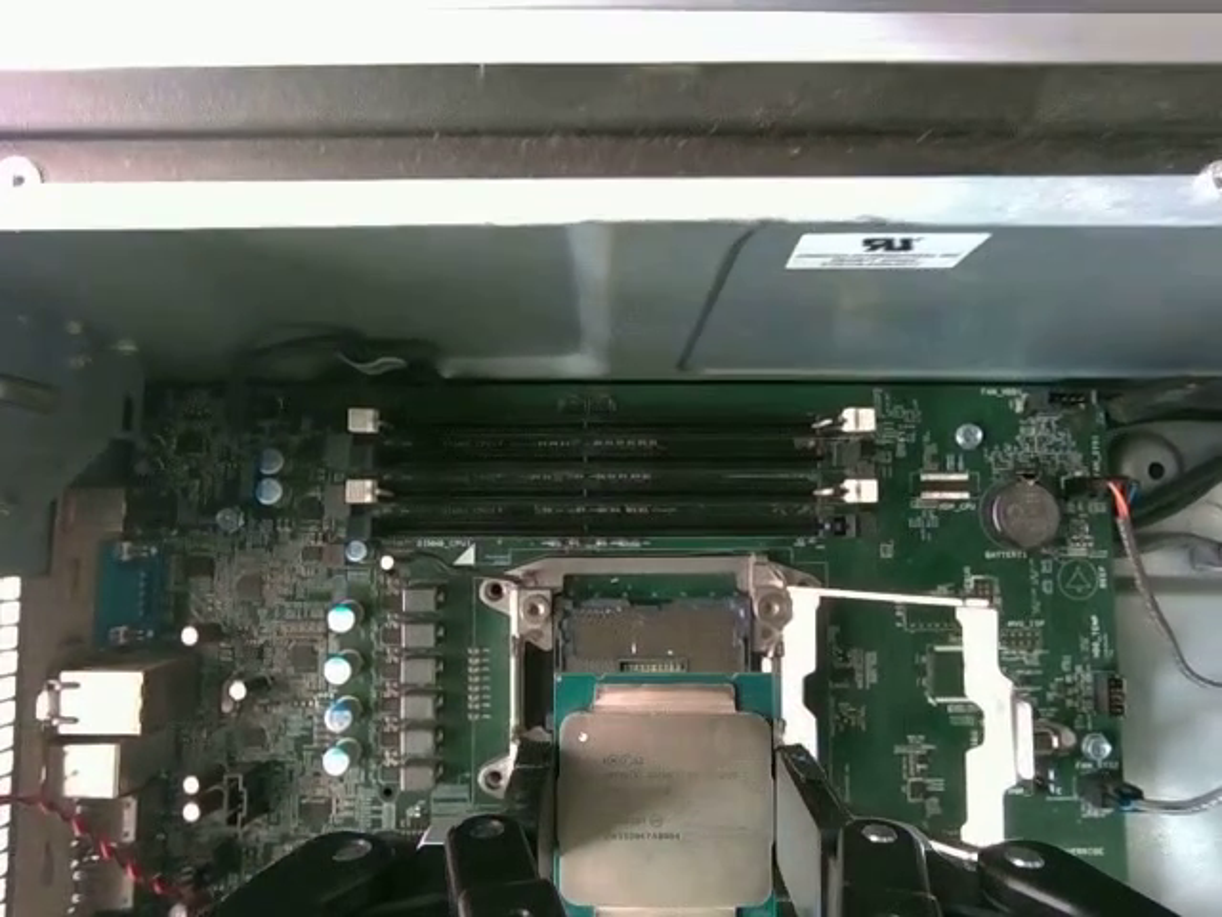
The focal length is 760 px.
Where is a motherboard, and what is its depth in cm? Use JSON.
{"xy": [401, 581], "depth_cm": 22.8}
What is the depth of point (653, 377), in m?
0.231
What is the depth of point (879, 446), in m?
0.233
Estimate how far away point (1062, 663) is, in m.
0.228
